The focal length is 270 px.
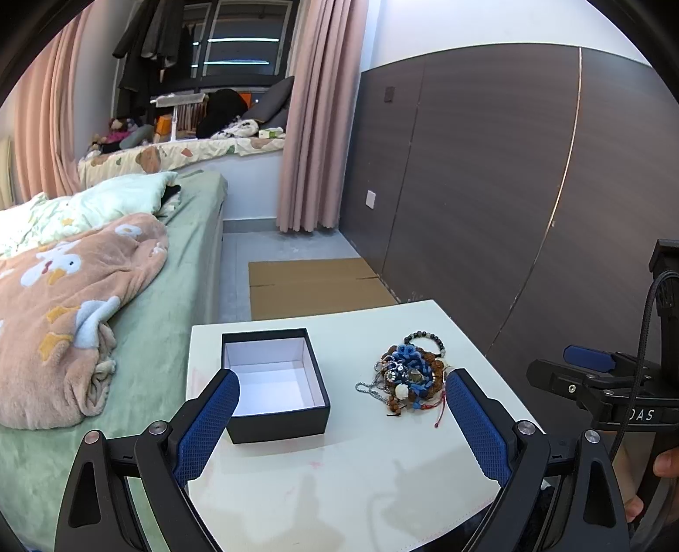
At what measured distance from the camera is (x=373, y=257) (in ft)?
4.87

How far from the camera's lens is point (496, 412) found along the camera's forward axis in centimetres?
7.1

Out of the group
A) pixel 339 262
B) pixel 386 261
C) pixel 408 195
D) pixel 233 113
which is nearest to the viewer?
pixel 408 195

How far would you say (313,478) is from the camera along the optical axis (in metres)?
0.21

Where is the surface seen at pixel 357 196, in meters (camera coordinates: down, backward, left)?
(-0.499, -1.630, -0.109)

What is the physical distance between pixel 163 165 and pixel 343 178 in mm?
1186

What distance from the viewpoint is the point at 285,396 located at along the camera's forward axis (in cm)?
29.1

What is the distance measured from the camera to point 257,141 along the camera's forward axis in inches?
58.33

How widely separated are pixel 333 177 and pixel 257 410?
158.5 cm

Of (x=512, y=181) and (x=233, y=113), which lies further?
(x=233, y=113)

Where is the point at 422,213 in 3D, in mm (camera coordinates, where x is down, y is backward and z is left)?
(-261, -1052, -340)

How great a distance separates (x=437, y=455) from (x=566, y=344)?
0.53 metres

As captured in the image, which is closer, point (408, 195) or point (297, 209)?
point (408, 195)

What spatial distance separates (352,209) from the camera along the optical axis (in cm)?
170.3

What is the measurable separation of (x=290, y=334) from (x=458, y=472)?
0.856 ft

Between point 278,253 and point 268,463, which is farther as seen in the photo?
point 278,253

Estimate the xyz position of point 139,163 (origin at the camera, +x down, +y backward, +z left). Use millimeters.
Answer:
(-734, -1228, 1244)

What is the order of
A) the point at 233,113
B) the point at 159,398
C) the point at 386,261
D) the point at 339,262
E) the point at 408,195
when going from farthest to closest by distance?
the point at 233,113 > the point at 339,262 > the point at 386,261 > the point at 408,195 > the point at 159,398

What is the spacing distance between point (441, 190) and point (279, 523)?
1.04 meters

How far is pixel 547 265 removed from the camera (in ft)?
1.80

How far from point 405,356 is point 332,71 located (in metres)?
1.60

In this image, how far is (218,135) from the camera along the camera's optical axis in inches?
58.33

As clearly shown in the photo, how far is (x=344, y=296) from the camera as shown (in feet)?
4.11
